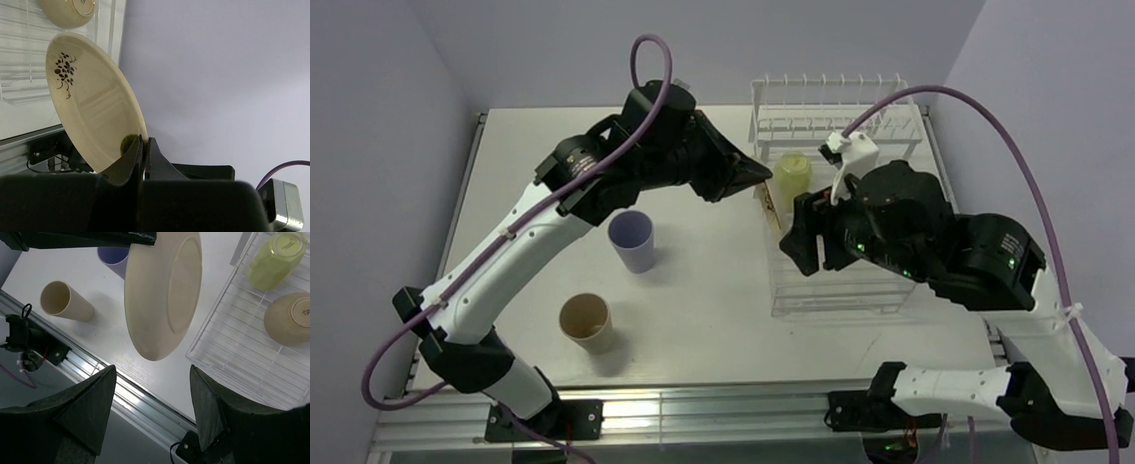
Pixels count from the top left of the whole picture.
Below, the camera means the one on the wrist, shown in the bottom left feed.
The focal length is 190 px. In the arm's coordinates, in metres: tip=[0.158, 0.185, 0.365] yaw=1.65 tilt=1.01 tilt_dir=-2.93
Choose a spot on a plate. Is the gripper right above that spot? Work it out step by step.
Plate: at (165, 290)
Where the gripper would land: (187, 370)
Error right in the image ≈ 0.014 m, ignoring height (the point only appears left of the landing spot because of the viewpoint)
Error up in the image ≈ 0.056 m
Image right, in the arm's axes = (cos(yaw), sin(yaw)) = (cos(1.65), sin(1.65)) = (-0.079, 0.997)
Image up, in the arm's axes = (-sin(yaw), cos(yaw)) = (-0.997, -0.079)
Move = error right × image right + error up × image up = 0.014 × (-0.079, 0.997) + 0.056 × (-0.997, -0.079) = (-0.057, 0.010) m
Goal = tip + move = (0.158, 0.185) + (-0.057, 0.010) = (0.101, 0.195) m
Length of the move = √((-0.057)² + 0.010²) = 0.058 m
Lined up (within 0.02 m)? 0.058 ≥ 0.02, so no
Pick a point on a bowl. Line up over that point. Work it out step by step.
Bowl: at (290, 319)
Where the gripper would land: (187, 370)
Error right in the image ≈ 0.208 m
Error up in the image ≈ 0.097 m
Image right, in the arm's axes = (cos(yaw), sin(yaw)) = (cos(1.65), sin(1.65)) = (-0.079, 0.997)
Image up, in the arm's axes = (-sin(yaw), cos(yaw)) = (-0.997, -0.079)
Move = error right × image right + error up × image up = 0.208 × (-0.079, 0.997) + 0.097 × (-0.997, -0.079) = (-0.113, 0.200) m
Goal = tip + move = (0.158, 0.185) + (-0.113, 0.200) = (0.045, 0.385) m
Length of the move = √((-0.113)² + 0.200²) = 0.230 m
Lined up before the move (within 0.02 m)? 0.230 ≥ 0.02, so no
